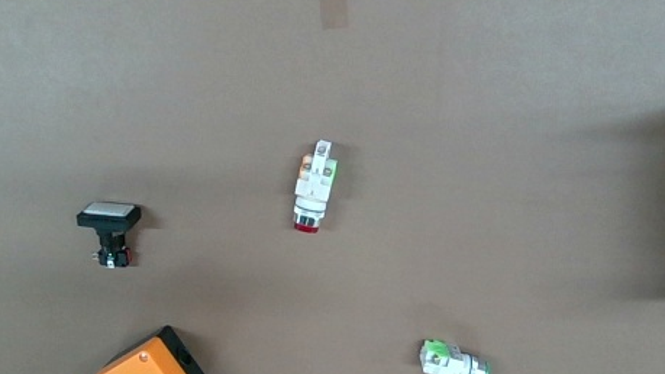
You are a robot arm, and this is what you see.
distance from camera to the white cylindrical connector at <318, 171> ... 492 mm
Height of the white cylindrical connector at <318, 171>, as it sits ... 33 mm
